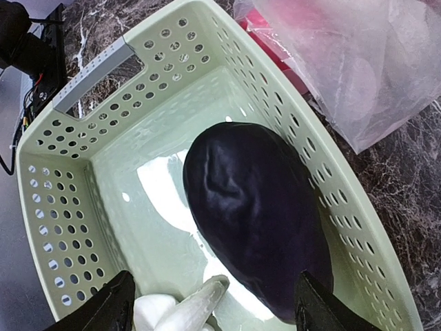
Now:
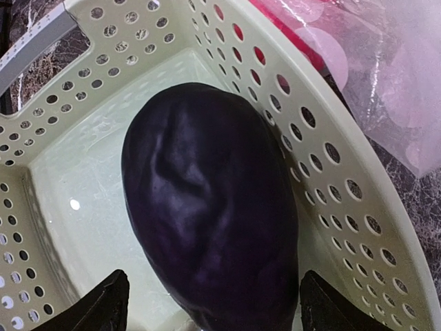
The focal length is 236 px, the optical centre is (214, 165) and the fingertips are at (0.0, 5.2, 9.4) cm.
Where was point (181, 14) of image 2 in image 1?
[213, 42]
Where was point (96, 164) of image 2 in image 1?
[147, 160]
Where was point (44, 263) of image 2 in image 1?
[100, 235]
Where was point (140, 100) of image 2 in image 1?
[184, 107]
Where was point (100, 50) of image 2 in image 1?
[152, 70]
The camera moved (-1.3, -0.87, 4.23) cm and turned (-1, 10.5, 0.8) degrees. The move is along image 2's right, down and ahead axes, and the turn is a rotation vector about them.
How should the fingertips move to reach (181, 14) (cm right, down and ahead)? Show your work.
In image 1: (213, 42)
Lens distortion: too large to triangulate
Depth by eye ≈ 12.3 cm
Right of the camera ≈ -2.0 cm
Down from the camera ≈ -9.2 cm
Offset = (right, down, depth) - fingertips = (-2.0, -9.2, 12.3) - (0.0, 5.2, 9.4) = (-2.0, -14.4, 2.9) cm
Between the fingers? no
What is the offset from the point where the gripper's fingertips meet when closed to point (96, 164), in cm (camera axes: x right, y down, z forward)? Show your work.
In image 1: (147, 160)
Lens distortion: too large to triangulate
Depth by eye ≈ 15.4 cm
Right of the camera ≈ -8.4 cm
Down from the camera ≈ -0.1 cm
Offset = (right, down, depth) - fingertips = (-8.4, -0.1, 15.4) - (0.0, 5.2, 9.4) = (-8.4, -5.3, 6.0) cm
Between the fingers? no
